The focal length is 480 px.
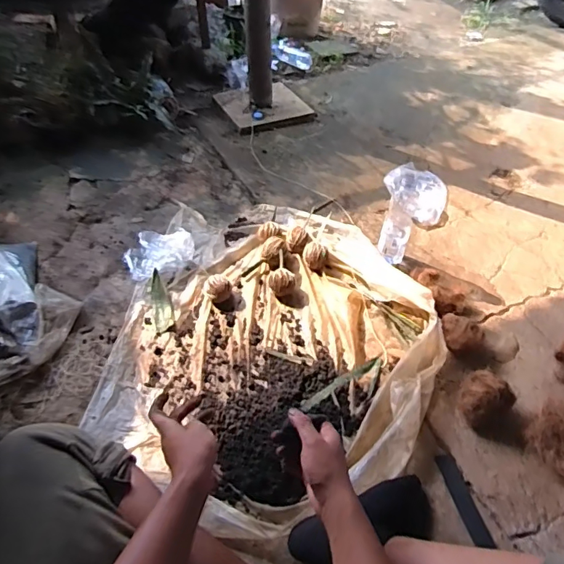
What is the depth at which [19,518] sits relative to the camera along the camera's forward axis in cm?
52.7

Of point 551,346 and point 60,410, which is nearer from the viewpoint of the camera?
point 60,410

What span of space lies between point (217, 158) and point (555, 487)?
1249 millimetres

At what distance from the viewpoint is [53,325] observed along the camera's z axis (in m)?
1.026

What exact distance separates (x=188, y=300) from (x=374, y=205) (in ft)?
1.992

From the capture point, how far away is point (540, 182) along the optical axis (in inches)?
58.15

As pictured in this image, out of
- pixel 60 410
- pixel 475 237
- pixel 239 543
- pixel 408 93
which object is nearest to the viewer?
pixel 239 543

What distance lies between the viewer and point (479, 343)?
0.972 metres

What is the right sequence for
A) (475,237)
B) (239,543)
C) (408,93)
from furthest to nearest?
(408,93) → (475,237) → (239,543)

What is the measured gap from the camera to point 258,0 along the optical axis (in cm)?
151.0

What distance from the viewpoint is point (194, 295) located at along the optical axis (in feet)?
3.689

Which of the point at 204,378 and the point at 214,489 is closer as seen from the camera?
the point at 214,489

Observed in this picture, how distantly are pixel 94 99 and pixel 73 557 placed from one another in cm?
140.5

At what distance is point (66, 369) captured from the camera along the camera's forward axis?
977 millimetres

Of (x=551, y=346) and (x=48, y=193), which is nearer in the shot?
(x=551, y=346)

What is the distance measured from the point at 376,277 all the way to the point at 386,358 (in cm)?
20.1

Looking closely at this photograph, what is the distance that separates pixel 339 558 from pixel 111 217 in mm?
1092

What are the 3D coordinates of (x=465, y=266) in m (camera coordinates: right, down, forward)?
(0.461, -0.039, 1.193)

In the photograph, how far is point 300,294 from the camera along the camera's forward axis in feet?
3.652

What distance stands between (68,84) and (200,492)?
1.418m

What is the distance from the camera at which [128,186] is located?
143.0 cm

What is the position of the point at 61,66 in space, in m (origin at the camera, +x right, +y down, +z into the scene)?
(-0.690, -0.673, 1.486)

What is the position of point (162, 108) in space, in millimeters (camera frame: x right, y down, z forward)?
(-394, -574, 1573)
